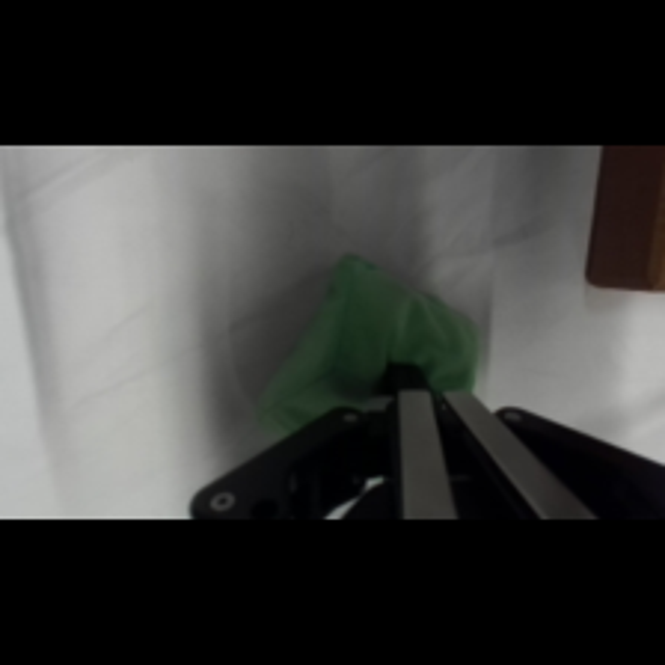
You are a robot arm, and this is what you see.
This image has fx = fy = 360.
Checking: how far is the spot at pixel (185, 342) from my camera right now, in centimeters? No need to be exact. Around 18 cm.
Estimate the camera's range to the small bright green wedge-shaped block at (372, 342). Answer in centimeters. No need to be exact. Looks like 16 cm.
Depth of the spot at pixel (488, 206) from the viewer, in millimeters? That's 182 mm.
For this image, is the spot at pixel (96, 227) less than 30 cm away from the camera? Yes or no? Yes
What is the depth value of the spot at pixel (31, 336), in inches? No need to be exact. About 7 in from the camera.
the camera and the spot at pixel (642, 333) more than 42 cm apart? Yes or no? No
